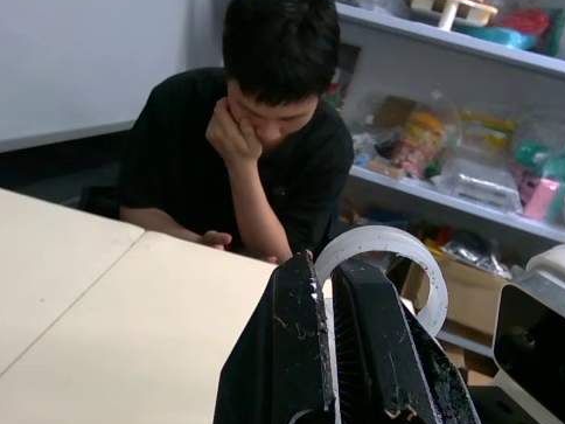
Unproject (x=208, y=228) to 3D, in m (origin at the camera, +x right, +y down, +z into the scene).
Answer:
(-0.152, 0.035, 0.938)

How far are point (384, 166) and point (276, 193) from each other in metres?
0.828

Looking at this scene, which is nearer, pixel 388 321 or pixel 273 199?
pixel 388 321

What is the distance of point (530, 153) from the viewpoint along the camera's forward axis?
1580 mm

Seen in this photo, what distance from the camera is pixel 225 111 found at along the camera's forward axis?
789mm

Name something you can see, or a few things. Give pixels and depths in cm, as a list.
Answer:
- person [255, 139]: 80.1 cm

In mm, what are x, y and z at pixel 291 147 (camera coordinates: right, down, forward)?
(15, -119, 871)

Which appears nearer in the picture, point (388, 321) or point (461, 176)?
point (388, 321)

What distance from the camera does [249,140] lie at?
2.624 feet

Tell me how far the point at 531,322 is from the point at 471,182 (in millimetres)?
1448

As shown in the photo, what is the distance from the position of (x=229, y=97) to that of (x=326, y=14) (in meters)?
0.199

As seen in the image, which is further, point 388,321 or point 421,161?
point 421,161

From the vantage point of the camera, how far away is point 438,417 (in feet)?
0.194

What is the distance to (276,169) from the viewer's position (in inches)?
34.89

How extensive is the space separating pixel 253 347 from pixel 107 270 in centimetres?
51.3

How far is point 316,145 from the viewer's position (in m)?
0.877

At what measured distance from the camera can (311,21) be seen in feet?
2.274

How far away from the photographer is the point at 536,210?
1495 millimetres
